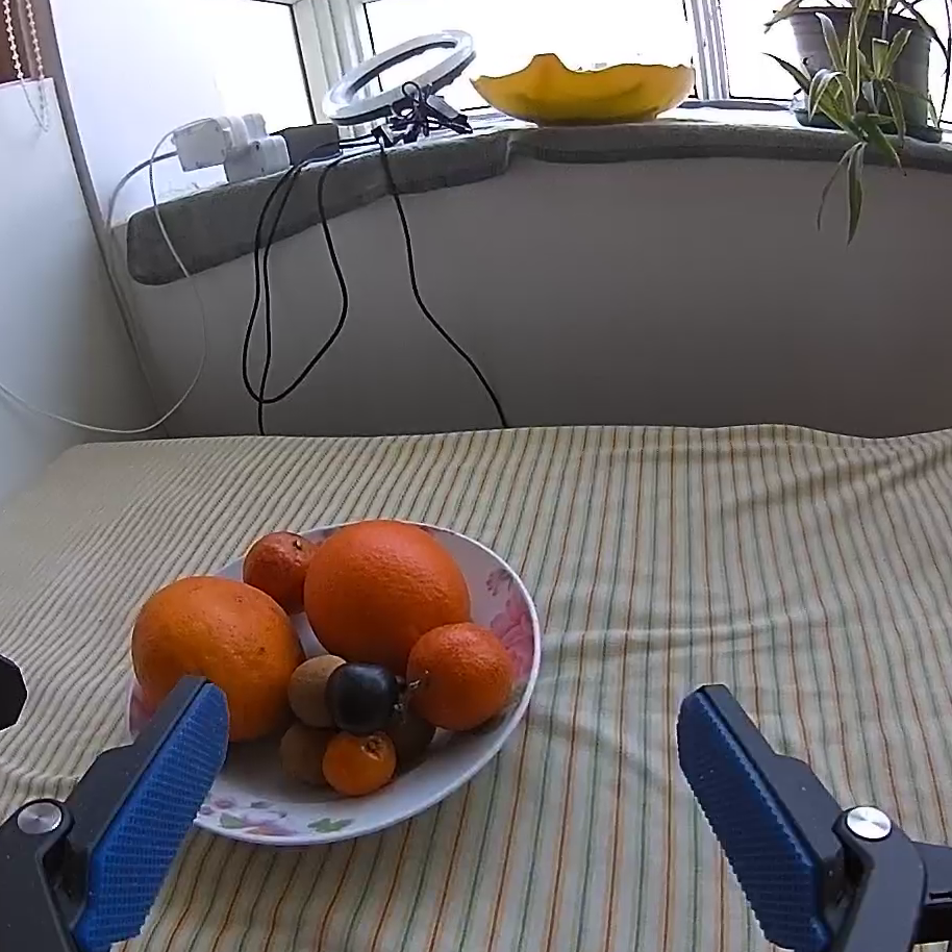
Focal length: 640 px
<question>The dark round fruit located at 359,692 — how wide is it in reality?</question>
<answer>2.4 centimetres.</answer>
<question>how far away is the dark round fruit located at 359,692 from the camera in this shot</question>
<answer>20.0 centimetres.</answer>
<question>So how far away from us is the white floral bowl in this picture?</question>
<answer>20.4 centimetres.</answer>
